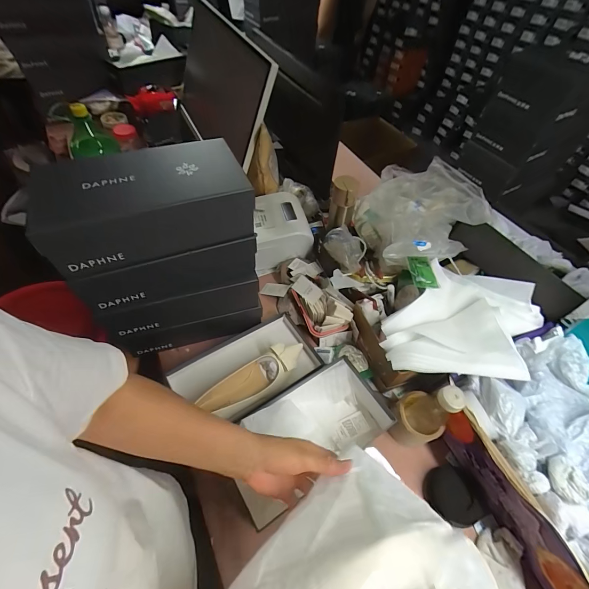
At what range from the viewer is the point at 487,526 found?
1.762 feet

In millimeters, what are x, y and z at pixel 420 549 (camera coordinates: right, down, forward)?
(123, 249, 297)

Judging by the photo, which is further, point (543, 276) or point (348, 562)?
point (543, 276)

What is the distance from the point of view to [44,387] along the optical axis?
243 mm

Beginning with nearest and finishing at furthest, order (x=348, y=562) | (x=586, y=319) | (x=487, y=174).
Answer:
(x=348, y=562) → (x=586, y=319) → (x=487, y=174)

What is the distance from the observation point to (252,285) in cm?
60.7

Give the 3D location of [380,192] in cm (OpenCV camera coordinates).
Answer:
(24.3, -28.7, 85.9)

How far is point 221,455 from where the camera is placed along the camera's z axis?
1.174 ft

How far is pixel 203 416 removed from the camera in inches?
14.66

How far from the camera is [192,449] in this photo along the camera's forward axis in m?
0.360

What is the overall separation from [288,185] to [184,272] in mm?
543

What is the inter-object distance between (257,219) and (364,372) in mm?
465

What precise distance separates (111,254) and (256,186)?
52.6 centimetres

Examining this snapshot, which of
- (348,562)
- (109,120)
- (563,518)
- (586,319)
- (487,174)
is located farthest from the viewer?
(109,120)

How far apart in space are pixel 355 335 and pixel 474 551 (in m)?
0.438

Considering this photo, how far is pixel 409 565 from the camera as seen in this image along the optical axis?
0.286 m

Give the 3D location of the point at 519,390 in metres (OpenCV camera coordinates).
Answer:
(0.406, 0.173, 0.549)

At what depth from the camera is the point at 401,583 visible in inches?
10.85

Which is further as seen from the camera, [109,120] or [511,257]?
[109,120]

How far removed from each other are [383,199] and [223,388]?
659 mm

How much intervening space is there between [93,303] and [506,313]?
2.580 feet

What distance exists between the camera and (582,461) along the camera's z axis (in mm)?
505

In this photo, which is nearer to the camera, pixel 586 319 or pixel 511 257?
pixel 586 319
